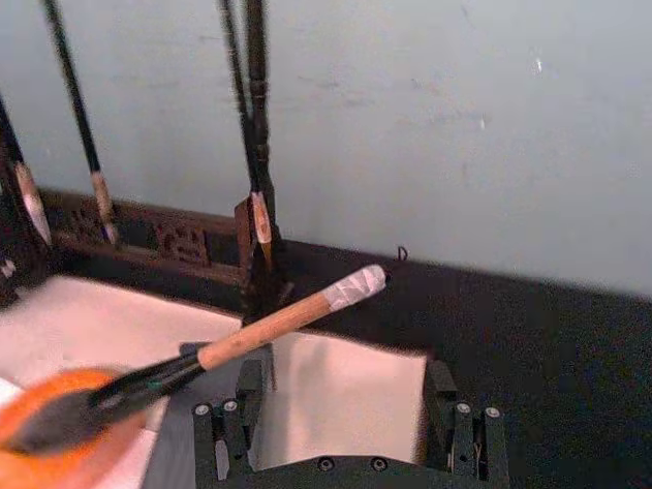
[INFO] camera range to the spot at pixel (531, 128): 36.0 cm
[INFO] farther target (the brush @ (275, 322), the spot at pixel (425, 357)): The spot at pixel (425, 357)
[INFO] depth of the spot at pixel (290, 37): 38.1 cm
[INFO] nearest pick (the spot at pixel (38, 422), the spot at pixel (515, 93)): The spot at pixel (38, 422)
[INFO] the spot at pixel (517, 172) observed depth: 38.2 cm
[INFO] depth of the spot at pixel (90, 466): 23.6 cm
